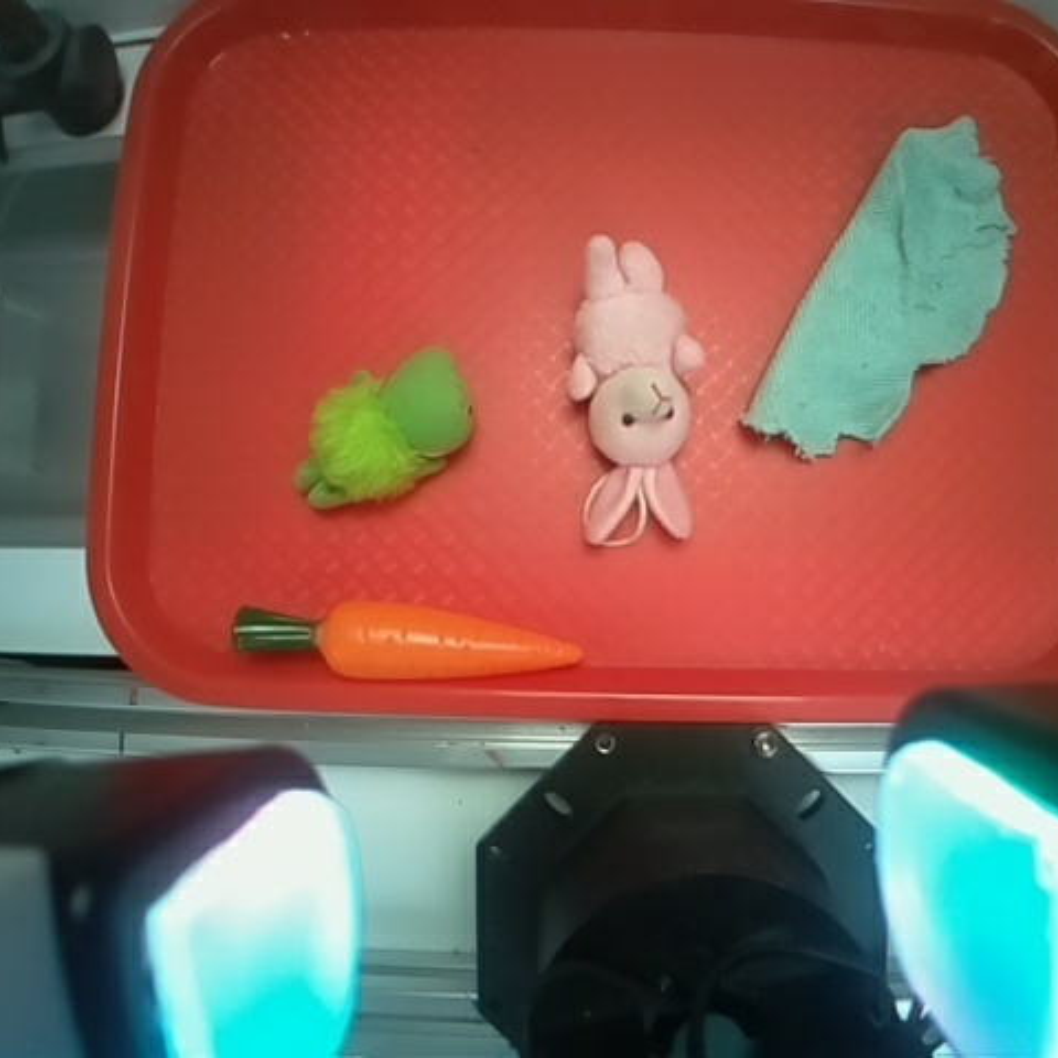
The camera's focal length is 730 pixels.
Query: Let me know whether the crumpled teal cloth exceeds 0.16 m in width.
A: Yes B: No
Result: B: No
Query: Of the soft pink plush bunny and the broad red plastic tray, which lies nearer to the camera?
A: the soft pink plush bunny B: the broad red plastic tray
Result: A: the soft pink plush bunny
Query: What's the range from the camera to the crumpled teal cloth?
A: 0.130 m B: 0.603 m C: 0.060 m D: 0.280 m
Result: D: 0.280 m
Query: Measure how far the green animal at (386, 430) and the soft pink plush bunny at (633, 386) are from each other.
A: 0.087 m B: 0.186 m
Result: A: 0.087 m
